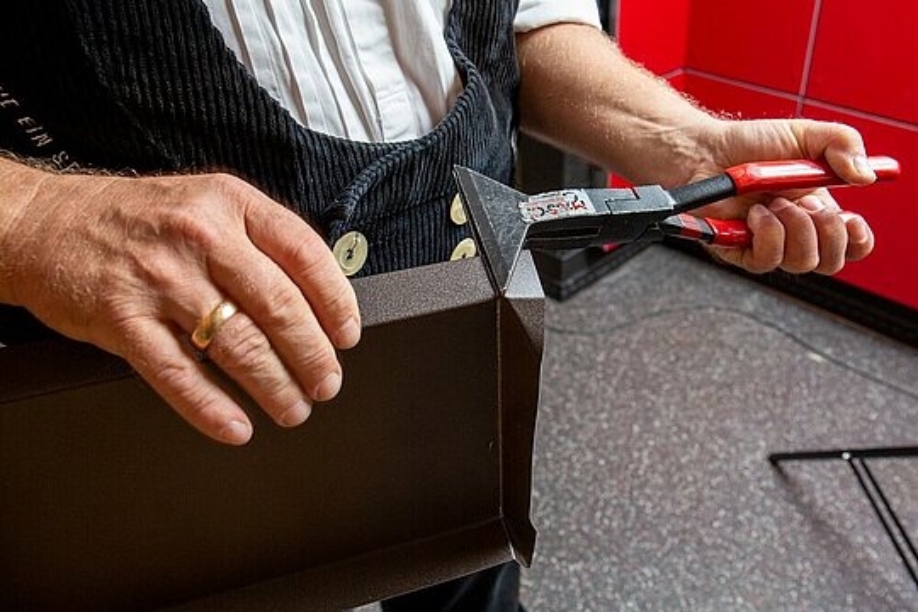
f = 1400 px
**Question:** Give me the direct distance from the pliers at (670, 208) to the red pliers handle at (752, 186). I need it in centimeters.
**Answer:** Roughly 6.4 centimetres.

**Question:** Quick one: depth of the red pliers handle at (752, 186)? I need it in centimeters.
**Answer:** 84.3 centimetres.

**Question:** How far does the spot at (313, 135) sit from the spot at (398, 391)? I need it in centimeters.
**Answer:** Roughly 17.0 centimetres.

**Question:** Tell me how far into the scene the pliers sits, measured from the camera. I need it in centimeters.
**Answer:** 81.1 centimetres, roughly.

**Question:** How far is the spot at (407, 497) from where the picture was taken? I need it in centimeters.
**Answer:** About 76.9 centimetres from the camera.

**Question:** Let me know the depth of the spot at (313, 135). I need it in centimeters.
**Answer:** Estimated at 80.4 centimetres.

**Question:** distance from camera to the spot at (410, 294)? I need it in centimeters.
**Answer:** Somewhere near 69.6 centimetres.

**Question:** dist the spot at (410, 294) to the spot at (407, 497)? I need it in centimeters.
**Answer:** Straight line: 13.2 centimetres.

